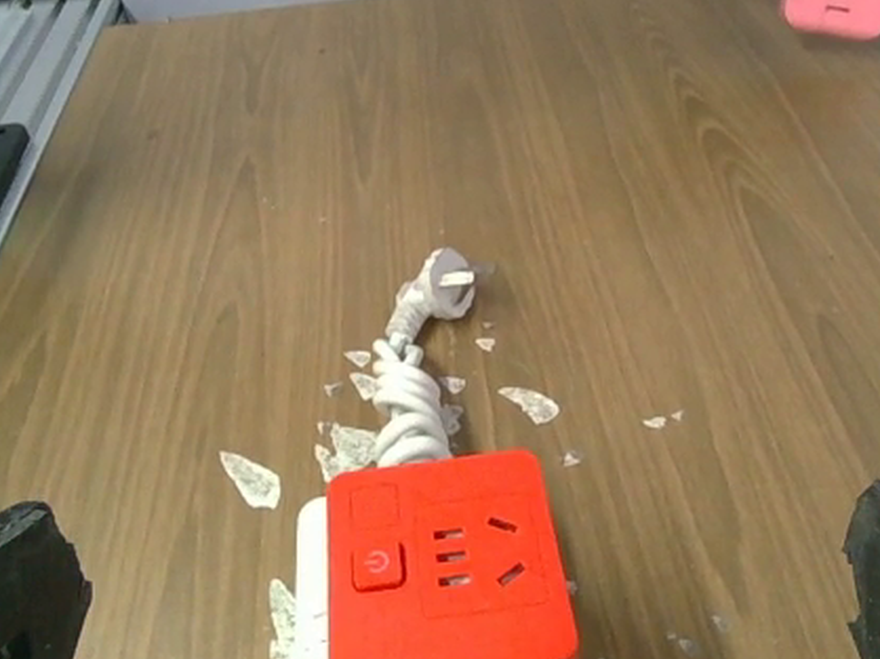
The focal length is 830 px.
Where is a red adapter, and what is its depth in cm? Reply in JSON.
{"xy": [453, 638], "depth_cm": 19.3}
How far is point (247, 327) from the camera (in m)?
0.396
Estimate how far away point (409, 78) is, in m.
0.554
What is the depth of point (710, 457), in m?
0.327
